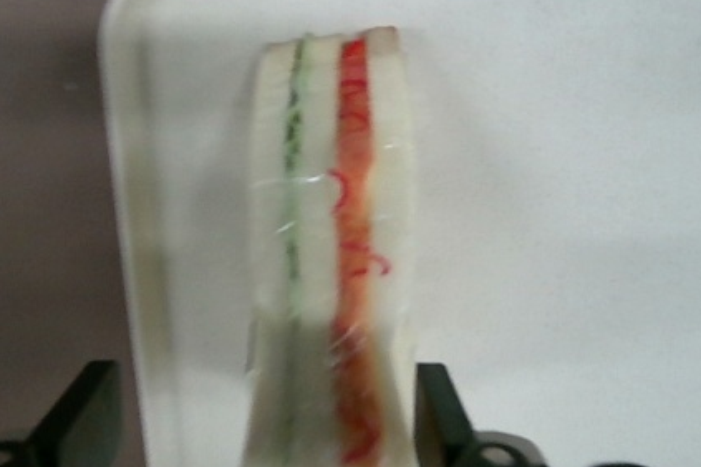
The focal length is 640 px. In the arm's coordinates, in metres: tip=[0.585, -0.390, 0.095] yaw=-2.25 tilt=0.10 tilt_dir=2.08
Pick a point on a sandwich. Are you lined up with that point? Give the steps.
Sandwich: pixel (332, 284)
Spot straight below the gripper: (272, 376)
Offset right in the picture ≈ 0.015 m
Offset up in the picture ≈ 0.023 m
Picture right, in the arm's axes = (cos(yaw), sin(yaw)) = (cos(-2.25), sin(-2.25)) = (-0.628, -0.778)
Picture up, in the arm's axes = (-sin(yaw), cos(yaw)) = (0.778, -0.628)
Move = offset right × picture right + offset up × picture up = 0.015 × (-0.628, -0.778) + 0.023 × (0.778, -0.628) = (0.008, -0.026) m
Target = tip + move = (0.585, -0.390) + (0.008, -0.026) = (0.593, -0.416) m
Distance to move = √(0.008² + (-0.026)²) = 0.027 m
Lined up (within 0.02 m)? 0.027 ≥ 0.02, so no
